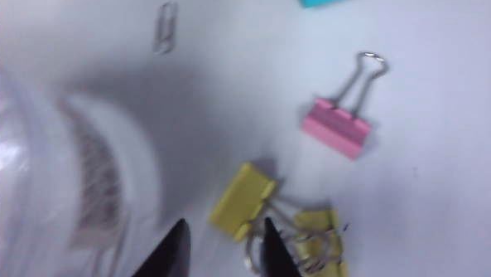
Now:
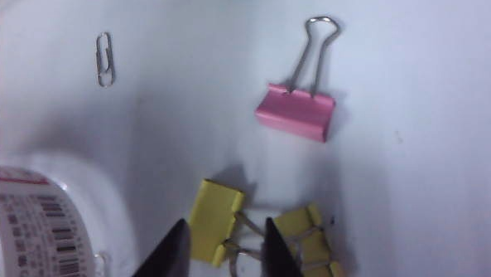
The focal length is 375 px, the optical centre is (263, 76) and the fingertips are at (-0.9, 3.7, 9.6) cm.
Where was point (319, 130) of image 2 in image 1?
[352, 148]
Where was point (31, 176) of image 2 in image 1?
[72, 113]
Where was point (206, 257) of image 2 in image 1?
[231, 230]
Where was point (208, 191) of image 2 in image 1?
[248, 173]
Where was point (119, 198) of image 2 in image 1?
[154, 158]
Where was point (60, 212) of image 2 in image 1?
[107, 156]
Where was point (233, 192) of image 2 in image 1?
[265, 181]
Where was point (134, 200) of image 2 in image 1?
[168, 163]
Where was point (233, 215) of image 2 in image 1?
[261, 201]
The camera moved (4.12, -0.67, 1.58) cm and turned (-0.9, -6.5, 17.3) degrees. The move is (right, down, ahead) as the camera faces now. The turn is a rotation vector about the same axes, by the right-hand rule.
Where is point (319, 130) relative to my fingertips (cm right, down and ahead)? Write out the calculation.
In image 1: (352, 148)
Lens distortion: small
Corrected for the turn = (352, 148) rotated by (0.9, 6.5, -17.3) degrees = (415, 107)
Disparity in x = 415 - 319 = 96 px
Pixels from centre = 415 - 263 = 152 px
Depth = (focal length * move right - pixels from centre * move ahead) / disparity = (375 * 4.12 - 152 * 1.58) / 96 = (1545 - 240.16) / 96 = 1304.84 / 96 = 13.6 cm
Right of the camera = (x - centre x) * depth / focal length = (319 - 263) * 13.6 / 375 = 2.0 cm
Down from the camera = (y - centre y) * depth / focal length = (130 - 76) * 13.6 / 375 = 2.0 cm
Offset = (right, down, depth) - fingertips = (2.0, 2.0, 13.6) - (-0.9, 3.7, 9.6) = (2.9, -1.7, 4.0) cm
Would the fingertips close on that exact spot? no
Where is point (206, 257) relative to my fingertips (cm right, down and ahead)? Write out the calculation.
In image 1: (231, 230)
Lens distortion: small
Corrected for the turn = (231, 230) rotated by (0.9, 6.5, -17.3) degrees = (319, 220)
Disparity in x = 319 - 206 = 113 px
Pixels from centre = 319 - 263 = 56 px
Depth = (focal length * move right - pixels from centre * move ahead) / disparity = (375 * 4.12 - 56 * 1.58) / 113 = (1545 - 88.48) / 113 = 1456.52 / 113 = 12.9 cm
Right of the camera = (x - centre x) * depth / focal length = (206 - 263) * 12.9 / 375 = -2.0 cm
Down from the camera = (y - centre y) * depth / focal length = (257 - 76) * 12.9 / 375 = 6.2 cm
Offset = (right, down, depth) - fingertips = (-2.0, 6.2, 12.9) - (-0.9, 3.7, 9.6) = (-1.1, 2.5, 3.3) cm
Would the fingertips close on that exact spot? no
